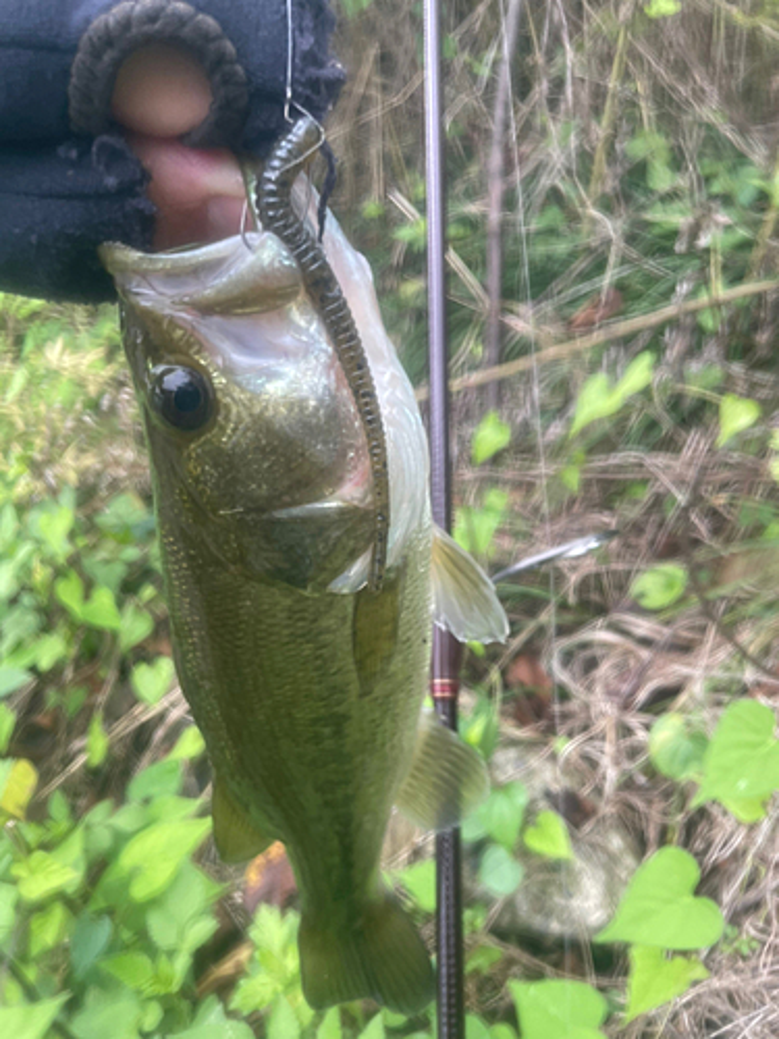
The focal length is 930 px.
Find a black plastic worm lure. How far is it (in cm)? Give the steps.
Location: (329, 308)
Edge pixels: (279, 142), (379, 587)
Size in pixels = sqrt((379 - 279)^2 + (587 - 142)^2) = 456 px
Actual size ≈ 11.6 cm
Depth = focal length * actual size / size in pixels = 930 * 11.6 / 456 = 23.7 cm
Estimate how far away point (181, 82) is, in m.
0.27
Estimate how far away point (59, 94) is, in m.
0.26
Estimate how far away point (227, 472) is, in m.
0.28
